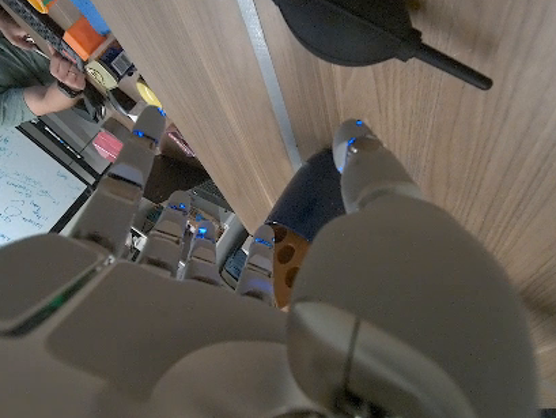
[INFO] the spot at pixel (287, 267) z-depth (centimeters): 30.9
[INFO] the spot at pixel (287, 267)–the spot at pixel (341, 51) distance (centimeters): 19.3
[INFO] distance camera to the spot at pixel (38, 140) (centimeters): 158.9
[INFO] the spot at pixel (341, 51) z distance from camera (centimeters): 18.2
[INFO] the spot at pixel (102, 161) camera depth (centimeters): 183.7
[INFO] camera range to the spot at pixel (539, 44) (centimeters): 17.2
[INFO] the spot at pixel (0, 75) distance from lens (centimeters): 107.0
